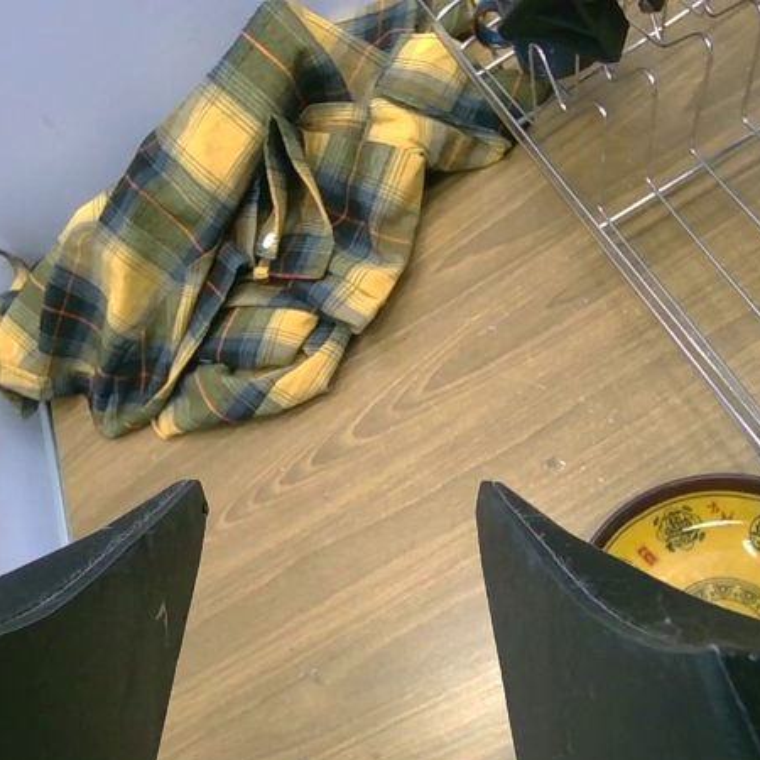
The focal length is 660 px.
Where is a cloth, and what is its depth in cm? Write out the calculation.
Position in the image: (200, 299)
Endpoints: (88, 402), (443, 48)
Apparent size = √((443 − 88)² + (402 − 48)²) = 501 px
Actual size ≈ 39.3 cm
Depth = focal length × actual size / apparent size = 660 × 39.3 / 501 = 51.8 cm
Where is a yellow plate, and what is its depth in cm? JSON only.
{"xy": [725, 539], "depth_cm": 33.0}
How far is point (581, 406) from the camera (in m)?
0.39
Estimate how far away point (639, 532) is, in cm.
34.5
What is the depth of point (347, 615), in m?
0.41
